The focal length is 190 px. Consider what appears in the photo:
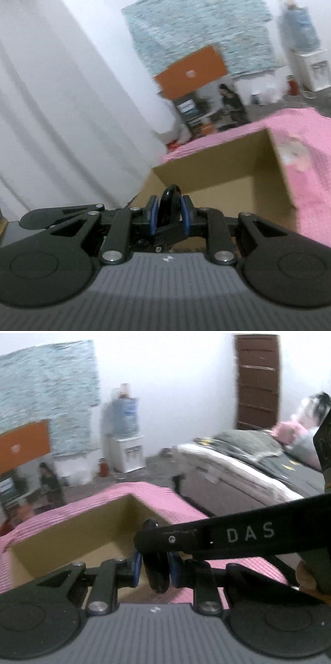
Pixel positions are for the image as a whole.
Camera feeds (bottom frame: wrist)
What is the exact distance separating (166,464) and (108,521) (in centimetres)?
173.9

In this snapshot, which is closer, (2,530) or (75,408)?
(2,530)

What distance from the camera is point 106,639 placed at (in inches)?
1.65

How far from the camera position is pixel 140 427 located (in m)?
2.050

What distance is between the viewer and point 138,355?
163.7 cm

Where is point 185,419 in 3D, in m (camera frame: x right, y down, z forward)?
(0.271, -1.050, 2.375)

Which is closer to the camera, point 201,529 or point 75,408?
point 201,529

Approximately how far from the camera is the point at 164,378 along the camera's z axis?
6.391 feet

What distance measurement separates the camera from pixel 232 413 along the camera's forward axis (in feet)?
9.546

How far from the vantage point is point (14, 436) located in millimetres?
789

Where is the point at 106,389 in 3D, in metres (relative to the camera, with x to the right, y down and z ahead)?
(-0.573, -1.117, 1.636)

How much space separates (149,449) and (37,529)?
192.8cm

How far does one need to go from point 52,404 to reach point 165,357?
1.393 metres

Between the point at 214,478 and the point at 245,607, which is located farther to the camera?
the point at 214,478

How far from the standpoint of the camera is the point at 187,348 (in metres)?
1.904

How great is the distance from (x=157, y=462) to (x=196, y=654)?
217.0 centimetres

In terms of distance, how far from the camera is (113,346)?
1443 mm
